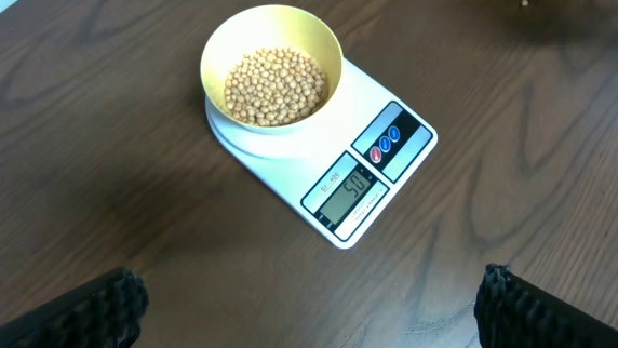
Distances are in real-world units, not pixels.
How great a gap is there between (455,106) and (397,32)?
110 millimetres

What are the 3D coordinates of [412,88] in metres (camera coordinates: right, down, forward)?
(0.112, -0.093, 0.377)

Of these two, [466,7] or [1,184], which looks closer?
[1,184]

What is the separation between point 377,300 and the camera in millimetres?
310

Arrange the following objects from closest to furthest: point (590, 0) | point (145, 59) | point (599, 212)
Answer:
point (599, 212) < point (145, 59) < point (590, 0)

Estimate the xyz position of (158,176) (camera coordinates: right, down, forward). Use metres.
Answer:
(-0.148, 0.003, 0.346)

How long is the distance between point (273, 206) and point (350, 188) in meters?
0.075

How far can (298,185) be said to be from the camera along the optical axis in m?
0.320

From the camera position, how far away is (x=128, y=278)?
0.290 feet

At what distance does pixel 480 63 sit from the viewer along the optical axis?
387 mm

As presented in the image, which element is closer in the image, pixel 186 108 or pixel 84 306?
pixel 84 306

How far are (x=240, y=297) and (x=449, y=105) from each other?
28.5 cm

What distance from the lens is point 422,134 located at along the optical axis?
0.342 m

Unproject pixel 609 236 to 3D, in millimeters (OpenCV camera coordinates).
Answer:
(287, 59, 328)

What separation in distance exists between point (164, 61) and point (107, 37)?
7.7 centimetres

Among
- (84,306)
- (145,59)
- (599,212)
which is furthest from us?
(145,59)

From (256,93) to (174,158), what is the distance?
109mm

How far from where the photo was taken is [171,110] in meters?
0.368

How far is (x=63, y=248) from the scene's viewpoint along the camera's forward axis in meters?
0.324

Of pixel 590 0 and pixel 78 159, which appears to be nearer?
pixel 78 159

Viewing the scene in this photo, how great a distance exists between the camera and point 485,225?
331mm

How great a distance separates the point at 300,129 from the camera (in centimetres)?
30.3

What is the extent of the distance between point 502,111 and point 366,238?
20.3cm
